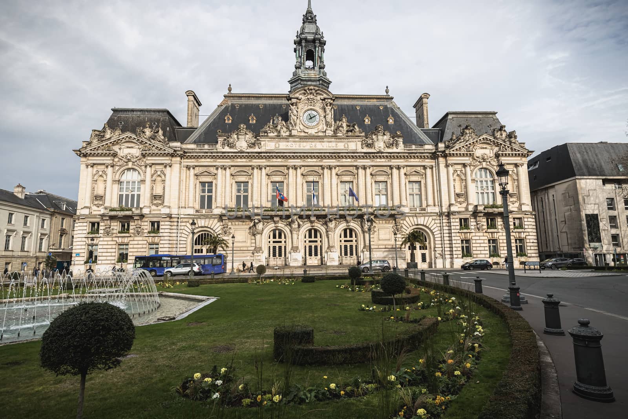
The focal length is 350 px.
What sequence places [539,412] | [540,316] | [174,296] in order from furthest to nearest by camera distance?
[174,296]
[540,316]
[539,412]

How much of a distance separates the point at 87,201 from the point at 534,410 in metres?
51.0

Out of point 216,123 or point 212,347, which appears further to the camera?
point 216,123

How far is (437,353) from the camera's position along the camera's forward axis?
8523mm

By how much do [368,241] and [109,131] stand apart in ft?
119

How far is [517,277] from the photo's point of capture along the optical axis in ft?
94.5

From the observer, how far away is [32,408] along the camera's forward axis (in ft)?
21.4

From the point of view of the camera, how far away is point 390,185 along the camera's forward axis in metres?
47.6

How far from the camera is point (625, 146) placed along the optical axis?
173 ft

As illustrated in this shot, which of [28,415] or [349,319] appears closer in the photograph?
[28,415]

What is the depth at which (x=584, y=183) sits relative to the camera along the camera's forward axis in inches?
1955

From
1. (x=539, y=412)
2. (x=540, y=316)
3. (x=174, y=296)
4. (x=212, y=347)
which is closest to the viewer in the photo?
(x=539, y=412)

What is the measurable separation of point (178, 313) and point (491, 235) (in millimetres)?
41758

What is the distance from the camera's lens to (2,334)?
12.9 meters

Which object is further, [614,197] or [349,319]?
[614,197]

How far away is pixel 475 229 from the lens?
46000mm

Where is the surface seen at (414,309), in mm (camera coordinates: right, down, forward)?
(4450, 4424, 15469)

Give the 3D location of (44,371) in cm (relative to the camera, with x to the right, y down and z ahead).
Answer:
(-660, 397, 858)

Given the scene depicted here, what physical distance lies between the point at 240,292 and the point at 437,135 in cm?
3994

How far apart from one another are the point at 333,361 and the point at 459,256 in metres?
41.4

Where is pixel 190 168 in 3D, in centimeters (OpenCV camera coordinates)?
(-1626, -543, 4609)

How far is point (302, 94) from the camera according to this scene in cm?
4725

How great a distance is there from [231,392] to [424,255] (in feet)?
144
